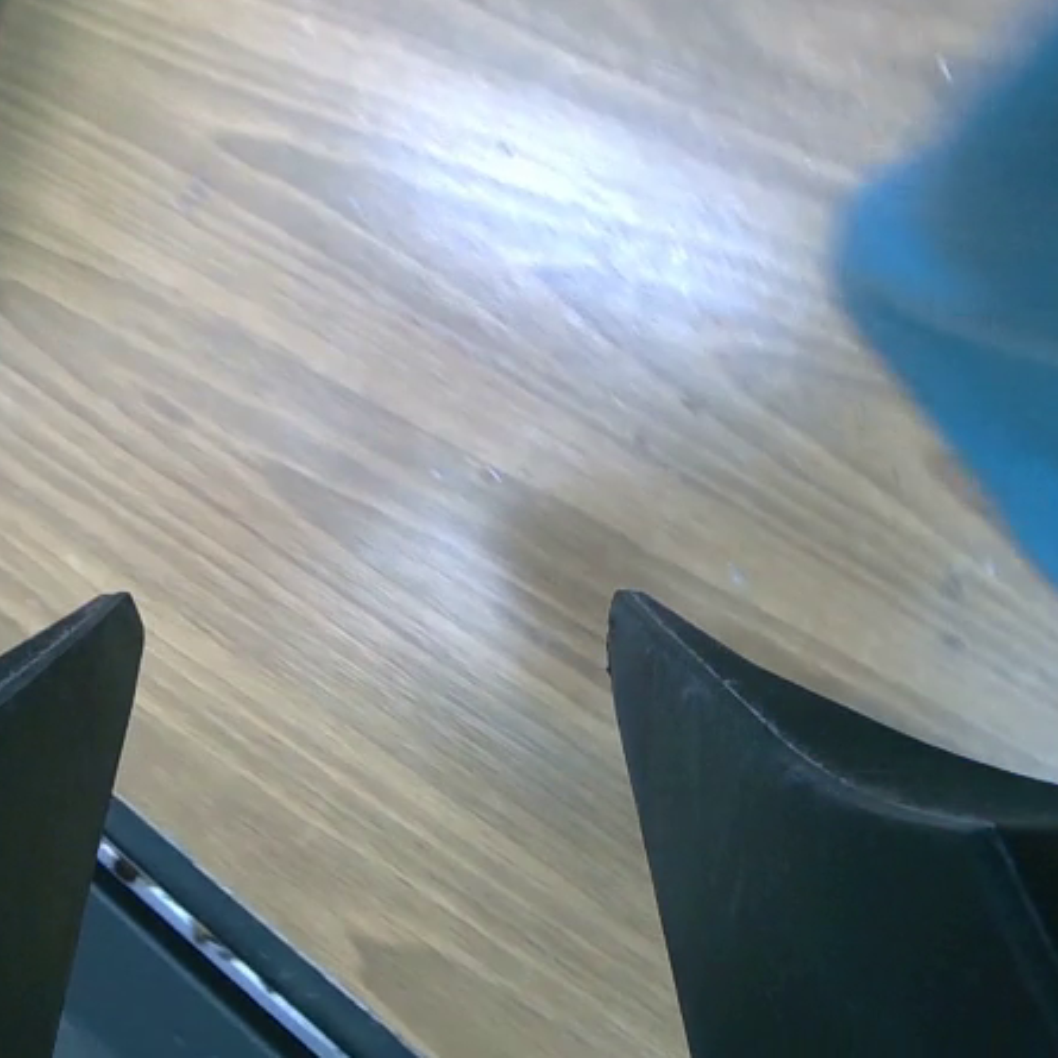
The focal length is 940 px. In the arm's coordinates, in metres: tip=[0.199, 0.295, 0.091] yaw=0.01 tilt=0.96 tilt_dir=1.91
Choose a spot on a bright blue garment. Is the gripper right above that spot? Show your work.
Bright blue garment: pixel (1002, 260)
Where the gripper would land: (519, 580)
Offset right in the picture ≈ 0.099 m
Offset up in the picture ≈ 0.064 m
Picture right, in the arm's axes = (cos(yaw), sin(yaw)) = (cos(0.01), sin(0.01)) = (1.000, 0.010)
Picture up, in the arm's axes = (-sin(yaw), cos(yaw)) = (-0.010, 1.000)
Move = offset right * picture right + offset up * picture up = 0.099 * (1.000, 0.010) + 0.064 * (-0.010, 1.000) = (0.098, 0.065) m
Goal = tip + move = (0.199, 0.295) + (0.098, 0.065) = (0.297, 0.360) m
Distance to move = sqrt(0.098^2 + 0.065^2) = 0.118 m
Lined up (within 0.02 m)? 0.118 >= 0.02, so no
